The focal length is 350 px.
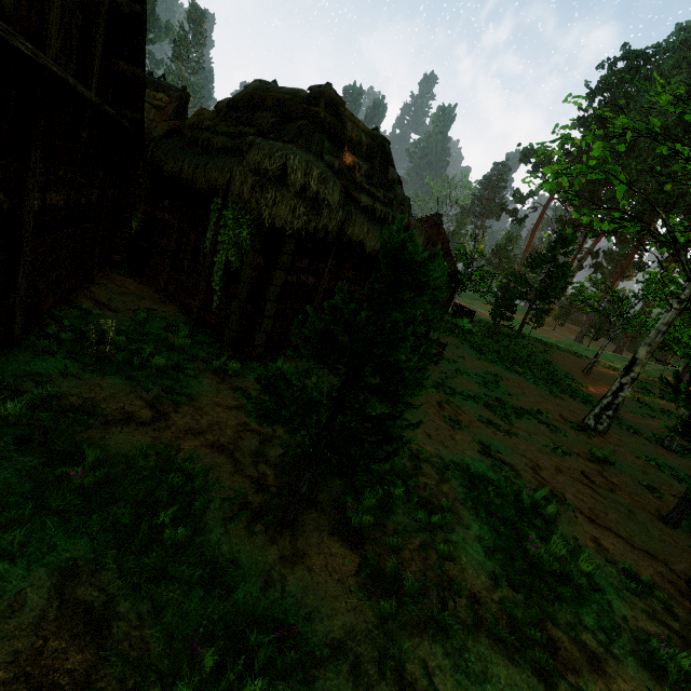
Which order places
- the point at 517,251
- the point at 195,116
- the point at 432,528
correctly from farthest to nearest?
1. the point at 517,251
2. the point at 195,116
3. the point at 432,528

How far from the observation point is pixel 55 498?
347 centimetres

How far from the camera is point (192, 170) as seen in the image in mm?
8055

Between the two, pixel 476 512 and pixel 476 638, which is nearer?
pixel 476 638

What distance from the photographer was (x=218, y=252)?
867 centimetres

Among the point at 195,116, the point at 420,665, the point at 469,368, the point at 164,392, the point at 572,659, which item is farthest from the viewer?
the point at 469,368

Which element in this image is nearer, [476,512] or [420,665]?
[420,665]

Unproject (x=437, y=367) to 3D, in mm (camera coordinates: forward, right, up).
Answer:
(14578, 3895, -934)

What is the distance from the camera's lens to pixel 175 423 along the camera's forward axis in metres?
5.12

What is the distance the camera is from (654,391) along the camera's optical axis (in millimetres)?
24625

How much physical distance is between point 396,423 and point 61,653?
304 cm

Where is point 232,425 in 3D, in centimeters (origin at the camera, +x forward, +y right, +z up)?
(558, -182, -130)

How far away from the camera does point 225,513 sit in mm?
4035

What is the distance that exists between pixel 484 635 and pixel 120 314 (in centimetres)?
880

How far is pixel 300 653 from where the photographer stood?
285 cm

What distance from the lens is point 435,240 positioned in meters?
33.8

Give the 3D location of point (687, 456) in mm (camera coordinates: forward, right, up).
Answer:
(13422, 13275, -4299)

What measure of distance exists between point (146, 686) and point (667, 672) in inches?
230

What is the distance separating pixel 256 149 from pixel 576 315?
71.8 meters

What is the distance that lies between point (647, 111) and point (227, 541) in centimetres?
7659

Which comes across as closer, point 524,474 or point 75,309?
point 75,309

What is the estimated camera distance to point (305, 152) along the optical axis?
23.5 feet

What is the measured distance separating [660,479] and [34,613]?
47.5 ft
